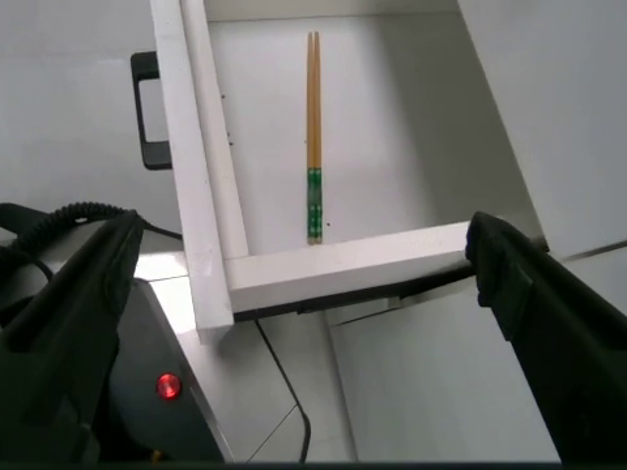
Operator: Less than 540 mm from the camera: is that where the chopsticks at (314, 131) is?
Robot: Yes.
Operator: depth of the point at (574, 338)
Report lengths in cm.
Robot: Depth: 8.3 cm.
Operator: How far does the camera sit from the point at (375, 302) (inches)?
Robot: 18.1 in, roughly.
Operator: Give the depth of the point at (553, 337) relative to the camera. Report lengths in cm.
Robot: The depth is 9.0 cm.
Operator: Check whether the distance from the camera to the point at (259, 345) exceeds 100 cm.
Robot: No.
